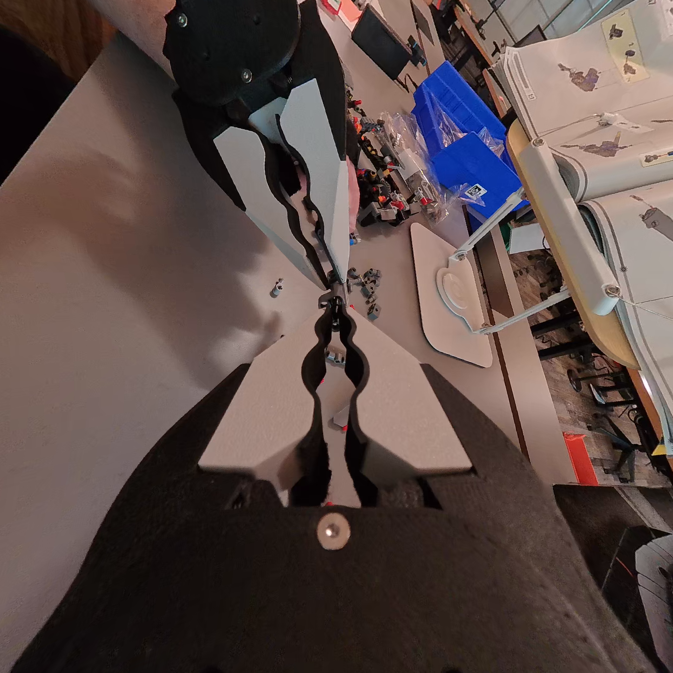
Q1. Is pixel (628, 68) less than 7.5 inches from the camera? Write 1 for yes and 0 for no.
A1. 0

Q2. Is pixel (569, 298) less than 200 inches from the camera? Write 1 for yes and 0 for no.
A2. 1

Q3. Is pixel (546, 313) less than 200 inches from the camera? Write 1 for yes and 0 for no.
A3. 1

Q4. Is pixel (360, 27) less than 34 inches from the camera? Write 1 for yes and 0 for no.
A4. 1

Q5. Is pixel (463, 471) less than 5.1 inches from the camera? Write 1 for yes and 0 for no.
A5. 1

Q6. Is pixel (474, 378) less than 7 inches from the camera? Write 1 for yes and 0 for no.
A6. 0

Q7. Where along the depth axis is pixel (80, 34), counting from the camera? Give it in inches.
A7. That's 20.5 inches.

